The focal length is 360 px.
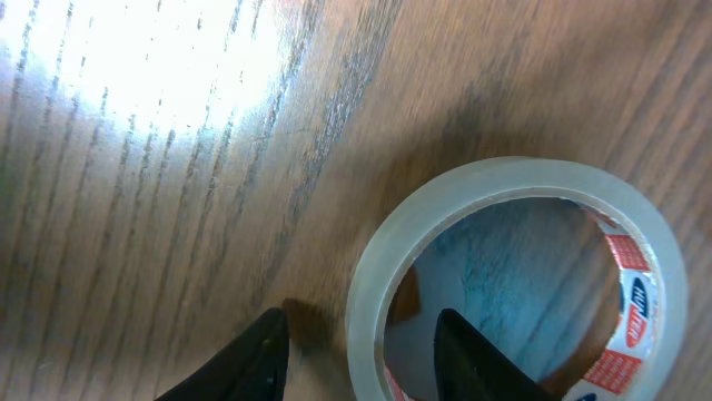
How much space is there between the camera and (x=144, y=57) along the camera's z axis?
0.283 ft

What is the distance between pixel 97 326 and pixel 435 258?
0.313 ft

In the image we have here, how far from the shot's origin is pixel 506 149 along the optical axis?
9.9cm

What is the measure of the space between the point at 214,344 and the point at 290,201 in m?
0.047

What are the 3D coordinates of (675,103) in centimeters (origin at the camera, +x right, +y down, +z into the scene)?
(8.9, -2.8, 10.0)

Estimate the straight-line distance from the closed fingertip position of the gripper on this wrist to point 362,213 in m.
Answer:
0.031

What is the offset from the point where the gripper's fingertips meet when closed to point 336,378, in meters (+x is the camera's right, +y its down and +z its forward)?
(-0.006, 0.019, 0.013)

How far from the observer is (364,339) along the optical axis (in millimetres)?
95

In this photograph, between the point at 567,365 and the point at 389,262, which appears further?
the point at 567,365

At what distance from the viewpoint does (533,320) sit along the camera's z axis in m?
0.110

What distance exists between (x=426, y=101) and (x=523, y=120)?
0.027 meters

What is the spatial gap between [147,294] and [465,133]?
3.80 inches

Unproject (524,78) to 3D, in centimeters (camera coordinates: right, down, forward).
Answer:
(4.4, -3.3, 9.6)

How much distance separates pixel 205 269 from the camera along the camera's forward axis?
0.097 m

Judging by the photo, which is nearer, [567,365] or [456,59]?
[456,59]

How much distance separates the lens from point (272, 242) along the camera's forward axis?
98mm

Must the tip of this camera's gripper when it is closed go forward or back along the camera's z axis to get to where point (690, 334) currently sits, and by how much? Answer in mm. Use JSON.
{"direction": "forward", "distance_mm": 21}

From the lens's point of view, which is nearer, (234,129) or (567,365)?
(234,129)

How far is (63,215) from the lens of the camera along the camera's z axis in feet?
0.300

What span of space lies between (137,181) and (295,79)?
4.8 cm

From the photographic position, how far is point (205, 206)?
0.310 ft

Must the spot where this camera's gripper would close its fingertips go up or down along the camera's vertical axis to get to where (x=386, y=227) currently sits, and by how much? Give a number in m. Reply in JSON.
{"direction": "up", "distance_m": 0.027}

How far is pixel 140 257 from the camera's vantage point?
0.313ft

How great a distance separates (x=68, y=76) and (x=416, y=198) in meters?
0.089

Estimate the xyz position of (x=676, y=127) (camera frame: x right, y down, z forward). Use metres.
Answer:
(0.091, -0.021, 0.102)
